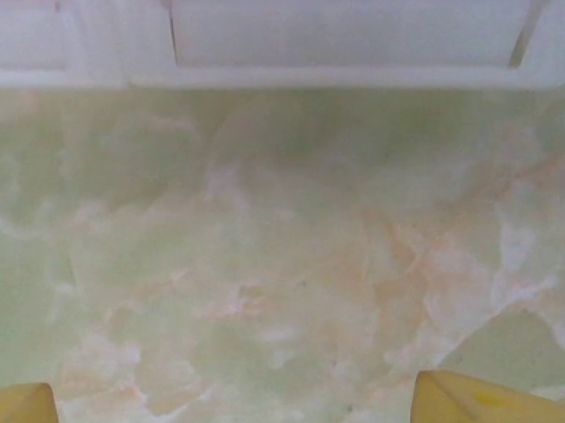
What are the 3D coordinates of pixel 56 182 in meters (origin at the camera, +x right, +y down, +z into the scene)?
(-0.078, -0.010, 0.182)

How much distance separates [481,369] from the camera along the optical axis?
0.18 metres

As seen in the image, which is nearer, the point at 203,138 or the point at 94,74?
the point at 94,74

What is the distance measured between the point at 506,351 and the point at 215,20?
134mm

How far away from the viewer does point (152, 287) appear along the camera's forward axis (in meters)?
0.18

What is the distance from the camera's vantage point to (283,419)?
0.18m

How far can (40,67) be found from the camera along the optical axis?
0.488 ft

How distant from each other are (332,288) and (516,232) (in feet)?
0.20

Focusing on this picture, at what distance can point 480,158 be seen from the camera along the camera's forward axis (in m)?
0.18

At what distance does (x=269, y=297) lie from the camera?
7.17 inches

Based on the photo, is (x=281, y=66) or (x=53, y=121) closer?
(x=281, y=66)

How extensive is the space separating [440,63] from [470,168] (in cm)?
4.6

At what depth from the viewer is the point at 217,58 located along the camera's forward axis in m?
0.15

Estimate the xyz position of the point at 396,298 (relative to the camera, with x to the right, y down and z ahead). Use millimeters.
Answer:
(36, 28, 182)

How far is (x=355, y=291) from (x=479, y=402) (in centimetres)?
10.0

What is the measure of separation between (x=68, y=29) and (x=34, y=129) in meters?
0.06

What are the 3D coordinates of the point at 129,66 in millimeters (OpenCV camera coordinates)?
(-42, -40, 147)

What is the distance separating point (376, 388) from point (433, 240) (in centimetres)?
5.0

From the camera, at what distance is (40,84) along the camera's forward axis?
0.15m

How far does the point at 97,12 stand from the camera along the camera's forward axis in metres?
0.13

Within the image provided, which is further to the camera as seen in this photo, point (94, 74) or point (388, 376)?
point (388, 376)
